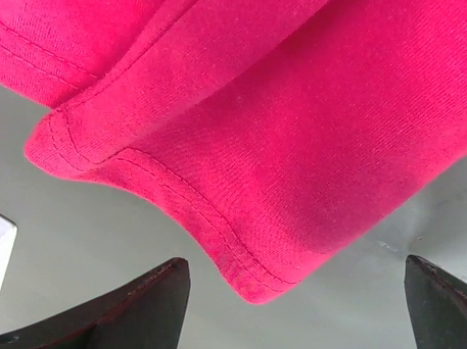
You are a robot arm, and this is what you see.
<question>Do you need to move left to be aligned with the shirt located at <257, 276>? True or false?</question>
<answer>True.</answer>
